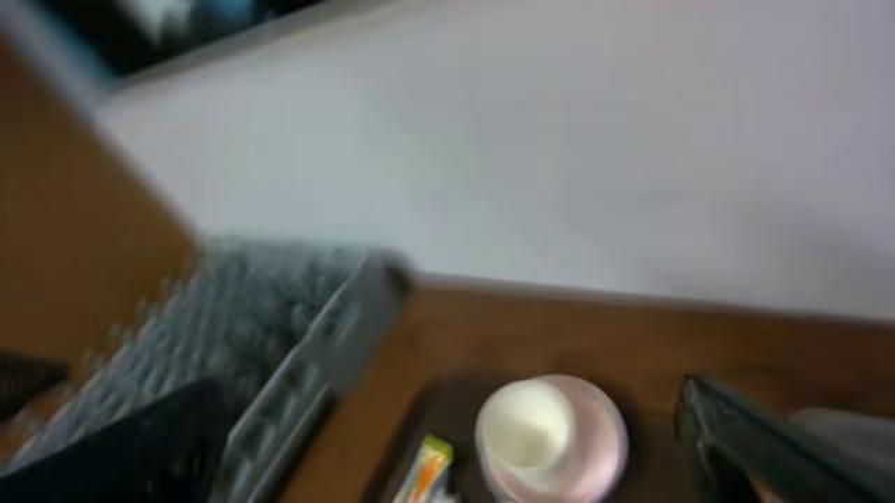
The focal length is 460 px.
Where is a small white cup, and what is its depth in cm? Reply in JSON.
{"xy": [526, 418], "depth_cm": 38.0}
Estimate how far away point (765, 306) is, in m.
0.453
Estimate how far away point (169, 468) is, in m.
0.078
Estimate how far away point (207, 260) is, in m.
0.844
